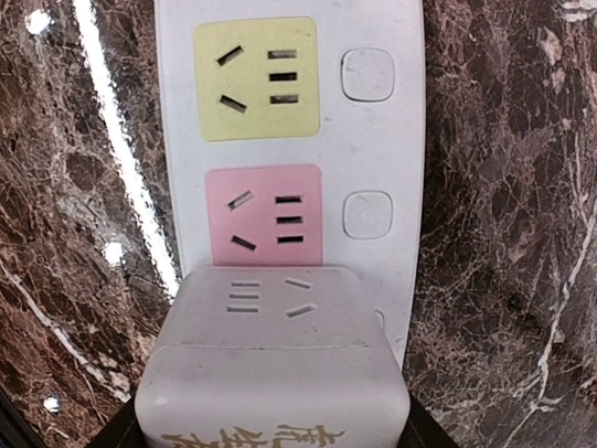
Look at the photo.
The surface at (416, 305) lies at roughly 16.1 cm from the camera.
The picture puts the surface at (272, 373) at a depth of 6.9 cm.
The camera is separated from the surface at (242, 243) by 11.3 cm.
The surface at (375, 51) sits 9.6 cm from the camera.
